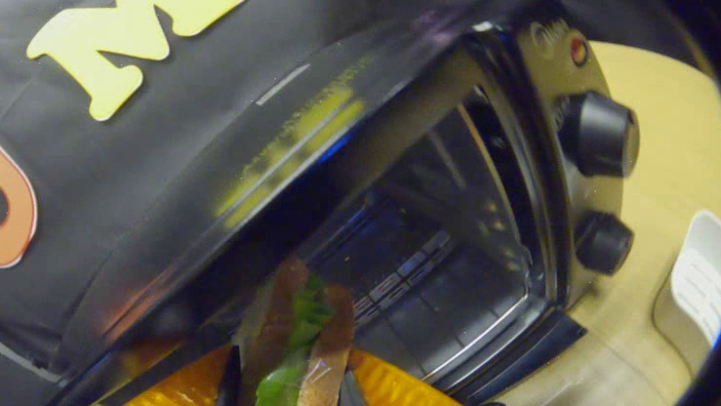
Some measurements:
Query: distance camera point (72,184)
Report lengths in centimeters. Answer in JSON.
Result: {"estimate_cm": 36.0}
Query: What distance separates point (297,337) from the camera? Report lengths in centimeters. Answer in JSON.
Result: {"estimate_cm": 10.7}
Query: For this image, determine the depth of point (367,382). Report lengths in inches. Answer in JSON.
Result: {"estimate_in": 3.9}
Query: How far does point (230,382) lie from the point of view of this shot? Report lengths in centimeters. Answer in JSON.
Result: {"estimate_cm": 9.0}
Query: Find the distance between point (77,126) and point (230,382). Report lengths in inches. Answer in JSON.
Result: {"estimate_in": 20.4}
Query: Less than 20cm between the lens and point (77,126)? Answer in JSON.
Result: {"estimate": false}
